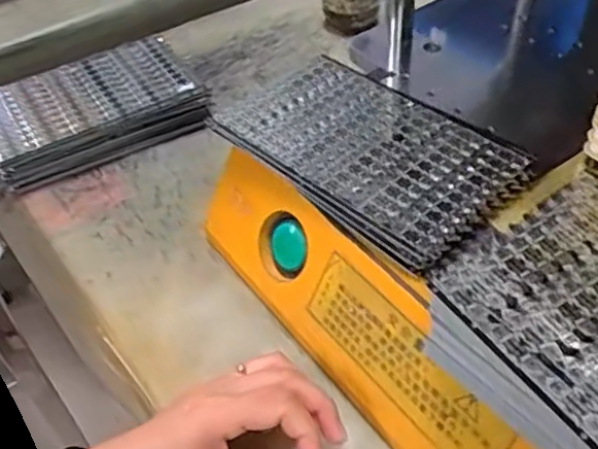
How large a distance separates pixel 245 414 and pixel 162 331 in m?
0.14

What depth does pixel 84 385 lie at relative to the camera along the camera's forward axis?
0.84 metres

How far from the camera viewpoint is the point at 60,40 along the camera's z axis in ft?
2.58

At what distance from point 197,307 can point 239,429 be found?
14.3 cm

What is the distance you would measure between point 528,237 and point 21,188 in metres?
0.44

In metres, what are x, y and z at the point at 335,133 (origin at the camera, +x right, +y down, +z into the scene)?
(0.025, -0.064, 0.473)

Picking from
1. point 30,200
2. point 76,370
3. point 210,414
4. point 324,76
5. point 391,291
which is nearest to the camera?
point 210,414

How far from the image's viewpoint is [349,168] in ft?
1.46

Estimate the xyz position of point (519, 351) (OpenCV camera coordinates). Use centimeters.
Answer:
(9.4, 5.4, 28.4)

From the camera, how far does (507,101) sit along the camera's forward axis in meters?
0.76

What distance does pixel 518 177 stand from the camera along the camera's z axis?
436mm

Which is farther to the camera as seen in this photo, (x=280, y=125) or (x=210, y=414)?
(x=280, y=125)

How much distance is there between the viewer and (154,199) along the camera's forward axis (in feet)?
1.90

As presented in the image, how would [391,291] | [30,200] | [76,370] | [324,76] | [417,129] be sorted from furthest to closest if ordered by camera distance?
1. [76,370]
2. [30,200]
3. [324,76]
4. [417,129]
5. [391,291]

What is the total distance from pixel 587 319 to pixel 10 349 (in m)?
0.70

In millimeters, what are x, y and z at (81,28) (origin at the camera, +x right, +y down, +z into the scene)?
(-257, -232, 796)

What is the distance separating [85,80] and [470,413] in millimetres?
473

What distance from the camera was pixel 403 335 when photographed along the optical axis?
0.39m

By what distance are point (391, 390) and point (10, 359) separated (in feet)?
1.86

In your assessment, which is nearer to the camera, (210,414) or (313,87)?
(210,414)

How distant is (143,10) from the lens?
2.710 feet

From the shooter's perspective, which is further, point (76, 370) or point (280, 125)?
point (76, 370)

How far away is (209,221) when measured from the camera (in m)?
0.53
